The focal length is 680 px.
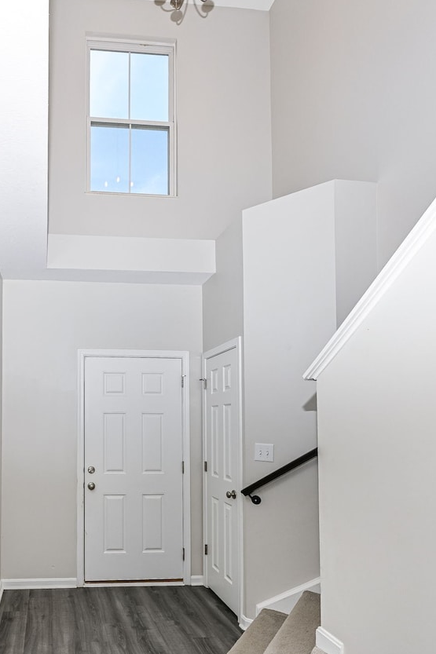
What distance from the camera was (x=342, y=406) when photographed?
2.56 meters

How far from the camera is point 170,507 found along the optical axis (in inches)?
227

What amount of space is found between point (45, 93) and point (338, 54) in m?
2.69

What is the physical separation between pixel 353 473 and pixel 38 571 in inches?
154

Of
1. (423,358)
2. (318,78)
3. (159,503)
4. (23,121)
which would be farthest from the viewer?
(159,503)

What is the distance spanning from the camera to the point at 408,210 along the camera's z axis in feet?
12.0

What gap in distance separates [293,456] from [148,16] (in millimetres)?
4002

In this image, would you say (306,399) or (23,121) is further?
(306,399)

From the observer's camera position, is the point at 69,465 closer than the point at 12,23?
No

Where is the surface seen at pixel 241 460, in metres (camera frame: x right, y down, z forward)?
(0.16, 0.88, 4.49)

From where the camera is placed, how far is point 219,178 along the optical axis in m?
5.95

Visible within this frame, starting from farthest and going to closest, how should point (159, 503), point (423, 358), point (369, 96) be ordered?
point (159, 503) → point (369, 96) → point (423, 358)

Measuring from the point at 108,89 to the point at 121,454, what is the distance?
10.3 ft

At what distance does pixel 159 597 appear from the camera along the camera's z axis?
206 inches

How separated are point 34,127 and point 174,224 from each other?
316 centimetres

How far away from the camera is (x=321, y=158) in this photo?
479 centimetres

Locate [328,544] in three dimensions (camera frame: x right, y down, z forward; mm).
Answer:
(438, 861, 2678)

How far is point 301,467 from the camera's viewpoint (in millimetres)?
4220

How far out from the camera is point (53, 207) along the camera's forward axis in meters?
5.67

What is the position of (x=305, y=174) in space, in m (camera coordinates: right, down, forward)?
(0.66, -1.14, 5.12)

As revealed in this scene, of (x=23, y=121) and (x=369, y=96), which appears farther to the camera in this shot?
(x=369, y=96)

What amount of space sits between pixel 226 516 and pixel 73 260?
2.31 meters

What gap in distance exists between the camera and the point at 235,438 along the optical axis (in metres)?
4.67
